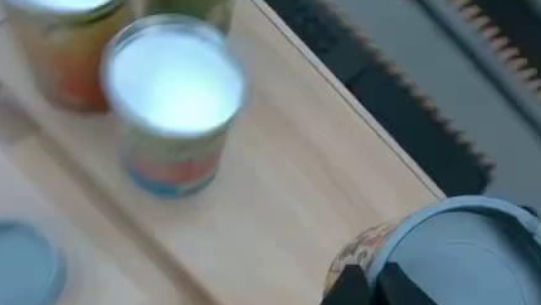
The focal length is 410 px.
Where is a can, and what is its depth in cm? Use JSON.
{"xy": [174, 78], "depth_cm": 20.6}
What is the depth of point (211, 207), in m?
0.292
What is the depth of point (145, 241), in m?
0.312
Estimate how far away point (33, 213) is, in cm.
29.0
